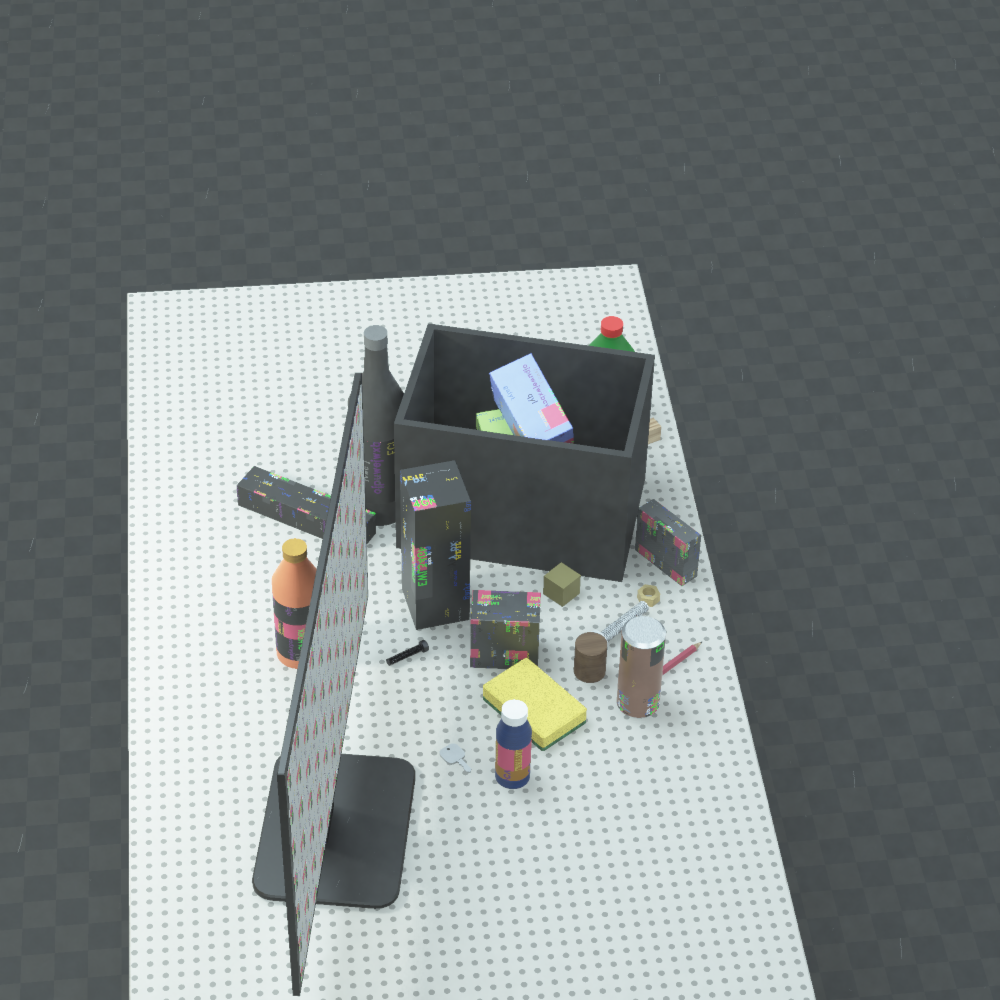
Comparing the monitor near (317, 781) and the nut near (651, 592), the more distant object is the nut.
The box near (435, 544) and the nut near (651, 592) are 0.32 metres apart.
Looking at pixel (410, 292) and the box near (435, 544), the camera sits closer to the box near (435, 544).
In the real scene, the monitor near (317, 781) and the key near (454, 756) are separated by 0.37 metres, point to point.
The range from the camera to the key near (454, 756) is 2.96 metres.
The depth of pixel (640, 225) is 4.81 metres.
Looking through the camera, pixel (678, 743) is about 2.98 metres away.
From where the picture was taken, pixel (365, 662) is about 3.07 metres away.
